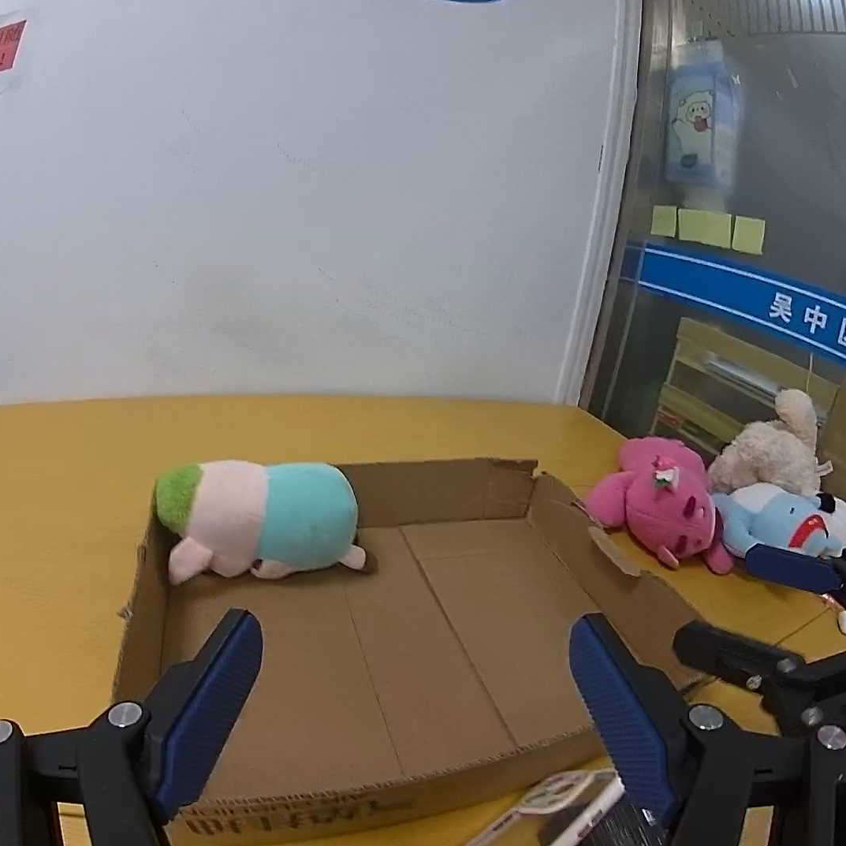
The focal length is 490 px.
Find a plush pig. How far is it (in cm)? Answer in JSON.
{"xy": [238, 515], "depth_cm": 38.9}
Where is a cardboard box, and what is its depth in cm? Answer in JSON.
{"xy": [413, 689], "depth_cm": 35.7}
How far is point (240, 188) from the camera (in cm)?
70.5
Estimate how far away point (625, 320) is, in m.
1.048
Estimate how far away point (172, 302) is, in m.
0.762
